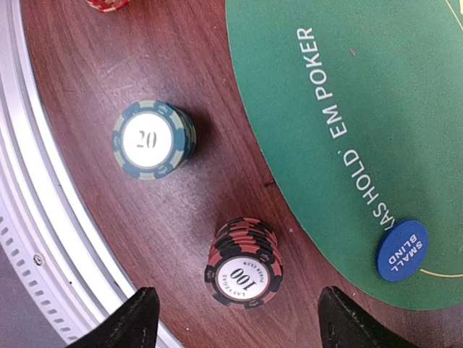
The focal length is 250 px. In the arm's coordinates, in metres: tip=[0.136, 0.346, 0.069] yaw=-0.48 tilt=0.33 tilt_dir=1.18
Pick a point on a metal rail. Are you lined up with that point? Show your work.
Metal rail: at (63, 261)
Where the gripper would land: (240, 276)
Offset right in the image ≈ -0.143 m
Offset up in the image ≈ -0.019 m (as if seen from straight overhead; perspective puts the point's pixel above the landing spot)
Image right, in the arm's axes = (cos(yaw), sin(yaw)) = (cos(-0.48), sin(-0.48)) = (0.887, -0.462)
Image up, in the arm's axes = (-sin(yaw), cos(yaw)) = (0.462, 0.887)
Move = offset right × image right + offset up × image up = -0.143 × (0.887, -0.462) + (-0.019) × (0.462, 0.887) = (-0.136, 0.049) m
Target = tip + move = (0.136, 0.346) + (-0.136, 0.049) = (0.000, 0.395) m
Distance to move = √((-0.136)² + 0.049²) = 0.145 m
Lined up (within 0.02 m)? 0.145 ≥ 0.02, so no
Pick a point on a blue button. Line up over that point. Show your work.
Blue button: at (402, 250)
Where the gripper would land: (240, 276)
Offset right in the image ≈ 0.116 m
Offset up in the image ≈ -0.008 m (as if seen from straight overhead; perspective puts the point's pixel above the landing spot)
Image right, in the arm's axes = (cos(yaw), sin(yaw)) = (cos(-0.48), sin(-0.48)) = (0.887, -0.462)
Image up, in the arm's axes = (-sin(yaw), cos(yaw)) = (0.462, 0.887)
Move = offset right × image right + offset up × image up = 0.116 × (0.887, -0.462) + (-0.008) × (0.462, 0.887) = (0.099, -0.061) m
Target = tip + move = (0.136, 0.346) + (0.099, -0.061) = (0.235, 0.285) m
Distance to move = √(0.099² + (-0.061)²) = 0.116 m
Lined up to begin with (within 0.02 m)? 0.116 ≥ 0.02, so no
